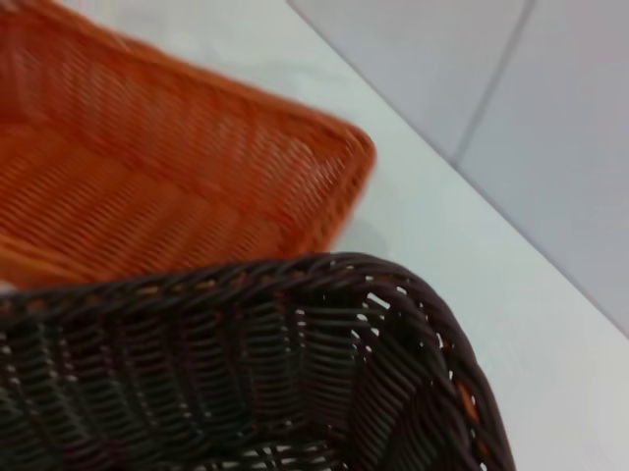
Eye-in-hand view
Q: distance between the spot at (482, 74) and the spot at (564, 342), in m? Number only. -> 0.236
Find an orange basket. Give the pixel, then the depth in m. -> (148, 177), 0.466 metres
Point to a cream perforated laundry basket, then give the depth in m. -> no cream perforated laundry basket in view
